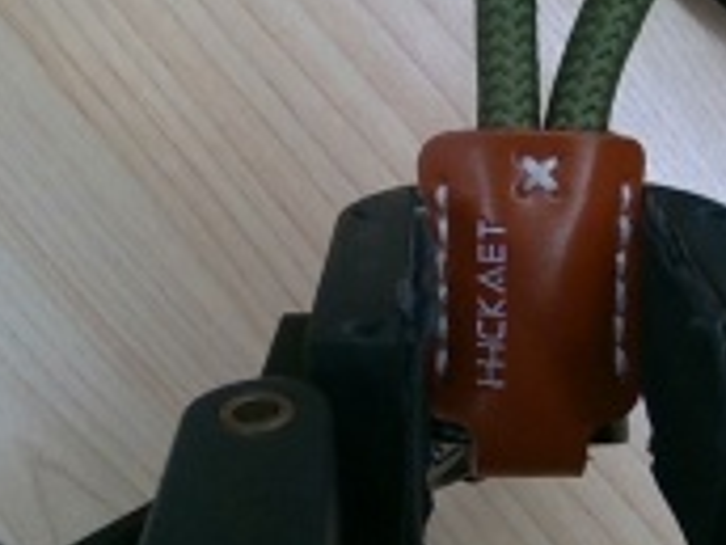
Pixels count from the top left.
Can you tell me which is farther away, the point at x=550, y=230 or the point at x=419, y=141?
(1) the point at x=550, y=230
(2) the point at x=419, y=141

(2)

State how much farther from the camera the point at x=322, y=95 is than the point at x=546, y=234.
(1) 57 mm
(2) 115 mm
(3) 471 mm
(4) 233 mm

(2)

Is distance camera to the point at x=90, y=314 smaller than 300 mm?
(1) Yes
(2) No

(1)

